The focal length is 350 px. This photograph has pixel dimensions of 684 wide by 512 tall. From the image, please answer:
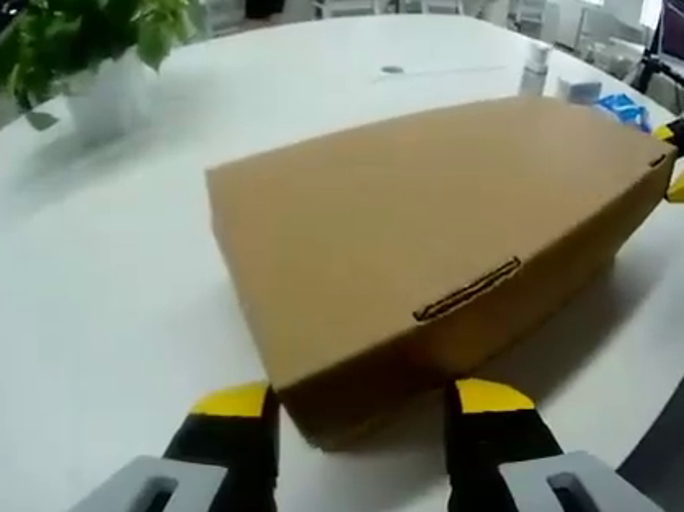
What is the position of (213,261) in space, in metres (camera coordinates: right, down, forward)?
(-0.103, 0.006, 0.263)

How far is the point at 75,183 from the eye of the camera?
1.178 ft

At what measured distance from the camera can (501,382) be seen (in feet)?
0.617

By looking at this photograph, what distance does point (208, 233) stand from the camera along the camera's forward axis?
0.932ft

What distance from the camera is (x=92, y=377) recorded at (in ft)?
0.630

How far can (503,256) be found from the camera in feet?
0.325

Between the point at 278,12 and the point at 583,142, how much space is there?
2.926 m

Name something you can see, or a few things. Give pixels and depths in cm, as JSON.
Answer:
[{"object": "white table", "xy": [74, 281], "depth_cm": 25.0}, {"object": "shoe box", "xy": [433, 248], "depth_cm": 10.6}]

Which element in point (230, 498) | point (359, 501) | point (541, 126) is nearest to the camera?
point (230, 498)

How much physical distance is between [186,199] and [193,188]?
1.8cm

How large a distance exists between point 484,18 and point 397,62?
3.566 metres

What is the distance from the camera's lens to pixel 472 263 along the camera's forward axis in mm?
99

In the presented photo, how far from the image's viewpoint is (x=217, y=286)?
247 mm

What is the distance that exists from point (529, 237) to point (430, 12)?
11.279 ft

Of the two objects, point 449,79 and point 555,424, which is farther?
point 449,79

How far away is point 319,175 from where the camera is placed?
153 millimetres

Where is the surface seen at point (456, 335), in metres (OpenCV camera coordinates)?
(0.034, 0.024, 0.098)

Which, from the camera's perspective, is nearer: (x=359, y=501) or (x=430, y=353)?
(x=430, y=353)
